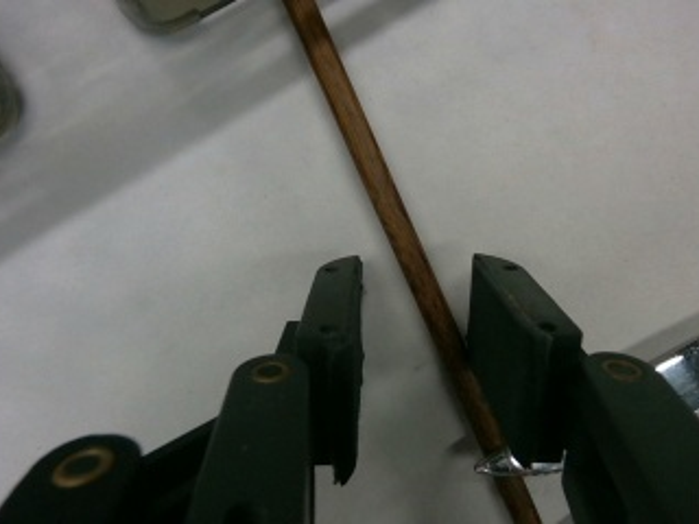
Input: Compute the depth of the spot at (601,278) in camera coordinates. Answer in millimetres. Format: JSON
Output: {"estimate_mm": 113}
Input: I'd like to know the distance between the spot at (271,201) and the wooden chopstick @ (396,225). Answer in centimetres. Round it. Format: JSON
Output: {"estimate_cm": 3}
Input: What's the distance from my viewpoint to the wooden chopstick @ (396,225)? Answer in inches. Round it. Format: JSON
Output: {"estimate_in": 4}
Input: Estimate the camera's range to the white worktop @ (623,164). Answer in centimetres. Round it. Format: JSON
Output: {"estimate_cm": 11}
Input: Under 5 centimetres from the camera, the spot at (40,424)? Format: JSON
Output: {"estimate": false}
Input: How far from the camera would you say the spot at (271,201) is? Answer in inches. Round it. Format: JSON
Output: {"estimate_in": 4}
